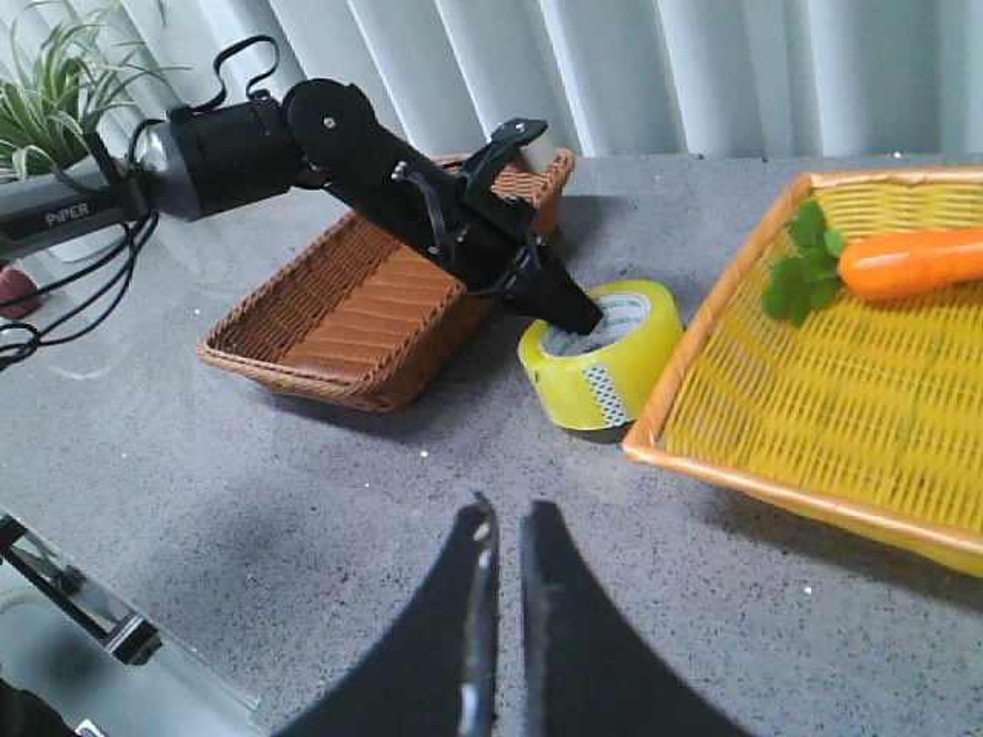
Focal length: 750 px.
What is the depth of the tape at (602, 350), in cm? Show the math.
True span: about 10.6 cm
Edge pixels: (537, 392), (681, 320)
Apparent span = sqrt((681 - 537)^2 + (392 - 320)^2) = 161 px
Depth = focal length * true span / apparent span = 750 * 10.6 / 161 = 49.4 cm
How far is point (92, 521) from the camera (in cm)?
64.2
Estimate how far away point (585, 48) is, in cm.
78.9
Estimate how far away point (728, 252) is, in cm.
62.2
